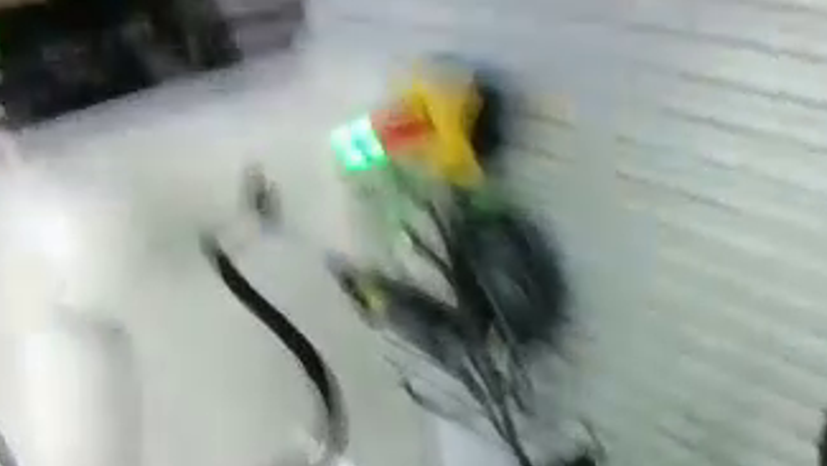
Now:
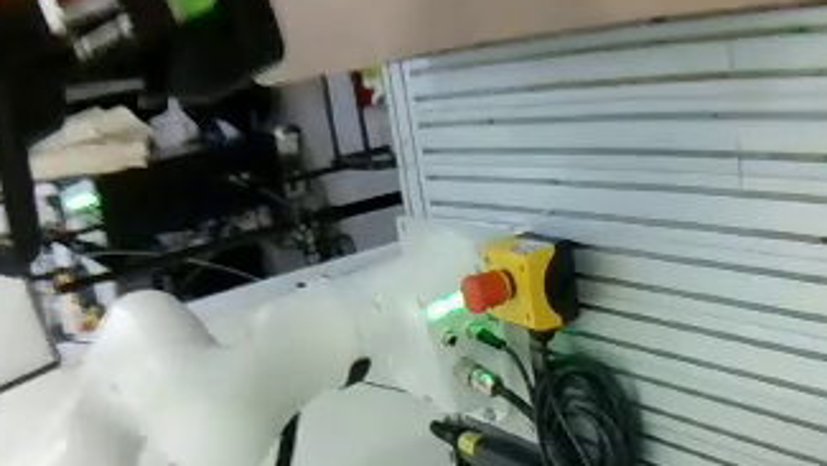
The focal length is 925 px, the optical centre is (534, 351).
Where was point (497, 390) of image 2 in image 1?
[409, 241]
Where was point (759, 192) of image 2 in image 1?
[715, 49]
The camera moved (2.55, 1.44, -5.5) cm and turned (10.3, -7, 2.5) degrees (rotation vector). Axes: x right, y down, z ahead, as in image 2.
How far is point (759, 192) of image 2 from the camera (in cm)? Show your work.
Match in image 1: (715, 49)
Lens distortion: too large to triangulate
Depth ≈ 68.3 cm
